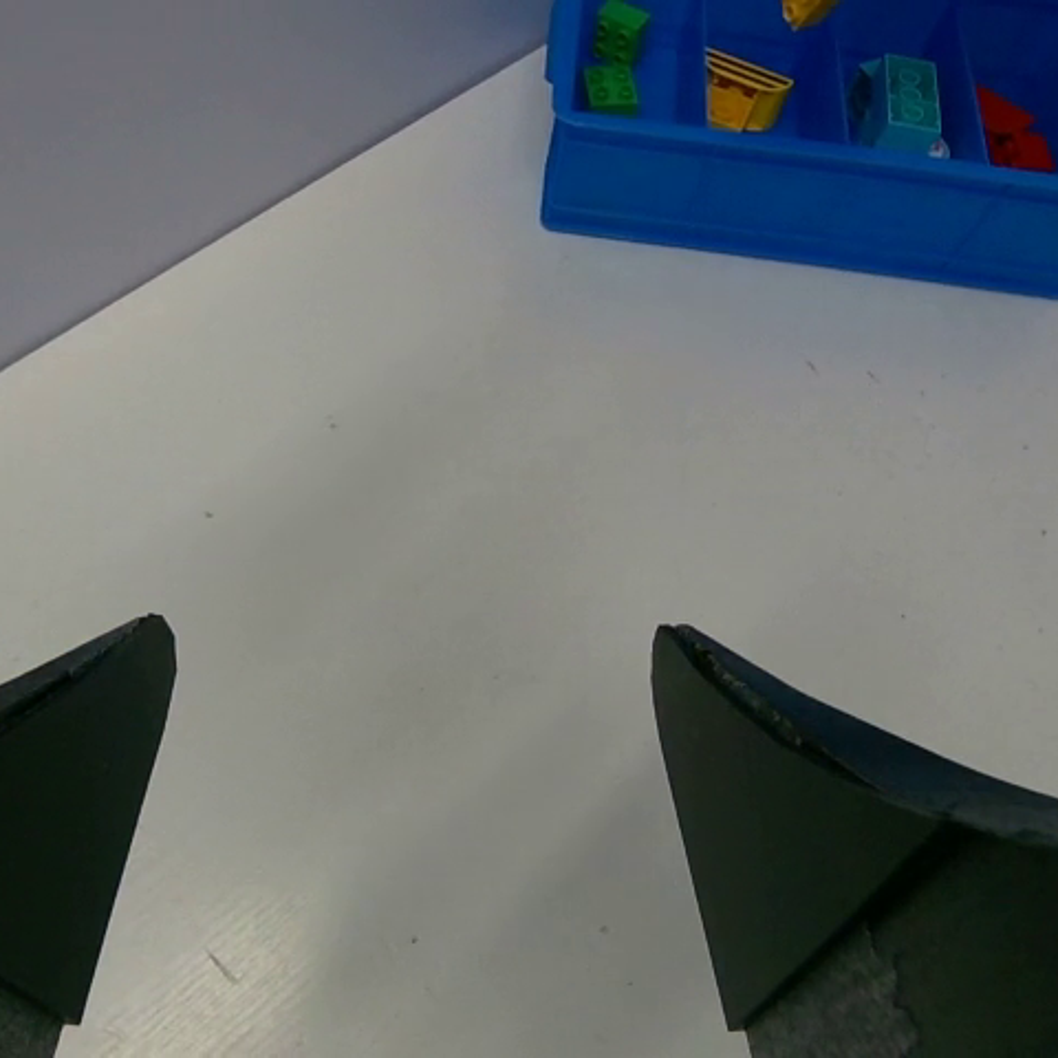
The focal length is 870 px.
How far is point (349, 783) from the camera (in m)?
0.39
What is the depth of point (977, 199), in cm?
47.3
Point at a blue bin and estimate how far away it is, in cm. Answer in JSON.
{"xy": [792, 192], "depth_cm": 48.6}
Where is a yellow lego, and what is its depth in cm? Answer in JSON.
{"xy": [748, 93], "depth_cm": 55.5}
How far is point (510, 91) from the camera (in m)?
0.59
